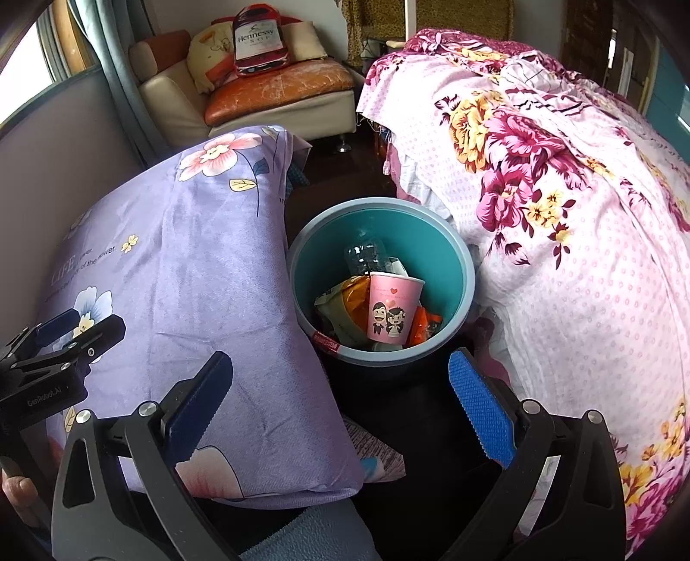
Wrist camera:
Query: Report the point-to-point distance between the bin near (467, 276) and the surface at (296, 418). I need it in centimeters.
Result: 24.2 centimeters
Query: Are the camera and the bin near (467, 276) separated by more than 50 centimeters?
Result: no
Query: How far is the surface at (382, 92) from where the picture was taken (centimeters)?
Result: 49.6 centimeters
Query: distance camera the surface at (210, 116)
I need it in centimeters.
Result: 84.7 centimeters
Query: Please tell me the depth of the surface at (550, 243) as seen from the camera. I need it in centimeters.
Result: 22.1 centimeters
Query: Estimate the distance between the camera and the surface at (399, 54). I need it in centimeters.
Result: 51.1 centimeters
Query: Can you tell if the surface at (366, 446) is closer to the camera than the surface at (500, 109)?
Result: yes
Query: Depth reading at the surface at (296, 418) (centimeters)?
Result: 18.3 centimeters
